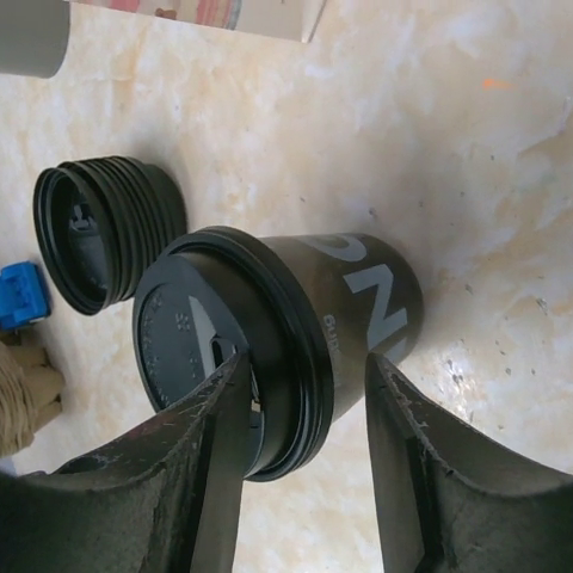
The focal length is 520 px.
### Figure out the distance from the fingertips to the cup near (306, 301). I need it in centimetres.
1.8 centimetres

